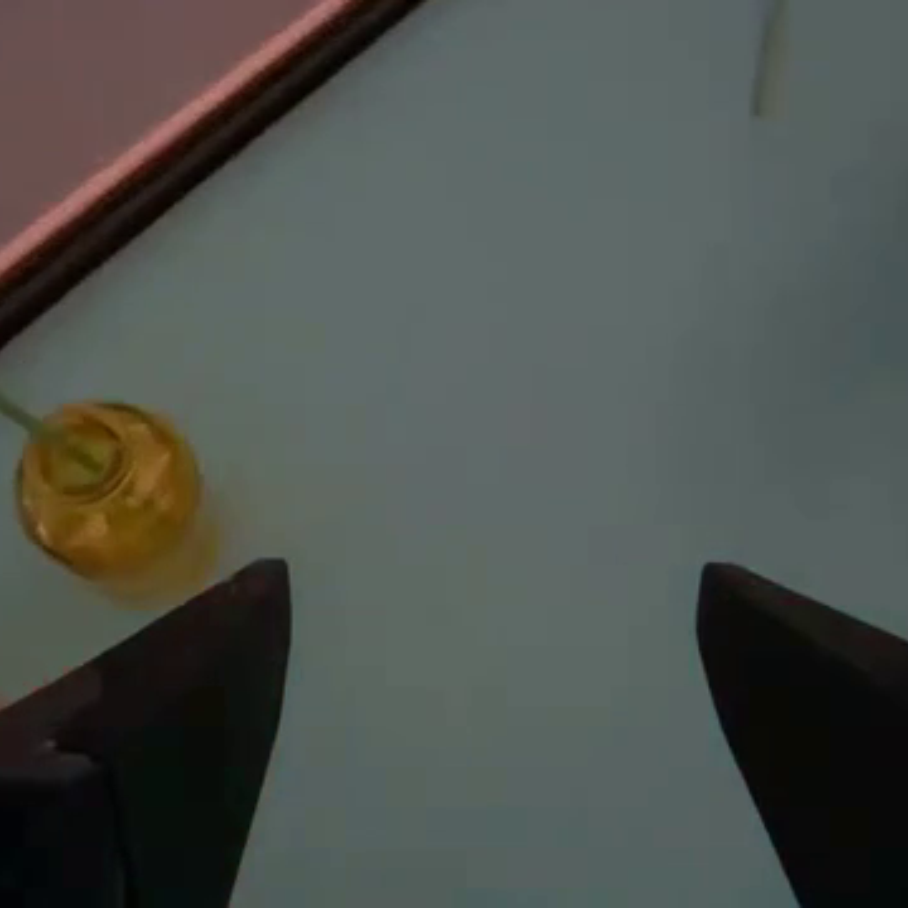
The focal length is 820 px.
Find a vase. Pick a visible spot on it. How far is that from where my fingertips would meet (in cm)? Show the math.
Where the fingertips would meet: at (507, 604), depth ≈ 11.0 cm
Vase: at (104, 493), depth ≈ 28.2 cm
Forward = object depth - fingertip depth = 28.2 - 11.0 = 17.2 cm
Right of the fingertips ≈ -12.3 cm
Down from the fingertips ≈ -0.8 cm
Distance = √(forward² + right² + down²) = √(17.2² + (-12.3)² + (-0.8)²) = 21.2 cm
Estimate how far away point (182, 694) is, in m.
0.070
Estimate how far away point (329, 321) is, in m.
0.419
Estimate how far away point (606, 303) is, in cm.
44.6
